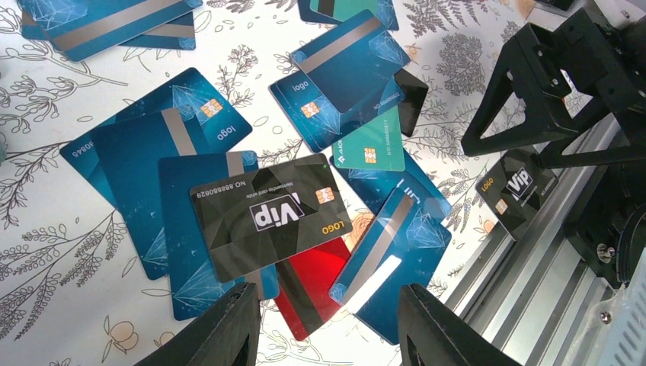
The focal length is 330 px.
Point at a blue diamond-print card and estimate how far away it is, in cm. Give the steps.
Pixel: (393, 262)
Endpoints: (361, 320), (427, 213)
Apparent span = sqrt((427 - 361)^2 + (320 - 213)^2) = 126 px
Physical span ≈ 8.5 cm
Depth = focal length * physical span / apparent span = 330 * 8.5 / 126 = 22.3 cm
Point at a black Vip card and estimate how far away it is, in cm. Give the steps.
Pixel: (270, 211)
Endpoints: (204, 236), (338, 191)
Apparent span = sqrt((338 - 204)^2 + (236 - 191)^2) = 141 px
Physical span ≈ 8.4 cm
Depth = focal length * physical span / apparent span = 330 * 8.4 / 141 = 19.7 cm
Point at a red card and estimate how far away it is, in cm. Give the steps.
Pixel: (308, 271)
Endpoints: (302, 252), (330, 319)
Apparent span = sqrt((330 - 302)^2 + (319 - 252)^2) = 73 px
Physical span ≈ 4.1 cm
Depth = focal length * physical span / apparent span = 330 * 4.1 / 73 = 18.5 cm
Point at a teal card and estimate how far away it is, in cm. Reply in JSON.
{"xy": [369, 149], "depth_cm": 22.8}
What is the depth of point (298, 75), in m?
0.22
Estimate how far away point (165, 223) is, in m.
0.17
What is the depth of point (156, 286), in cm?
16.4
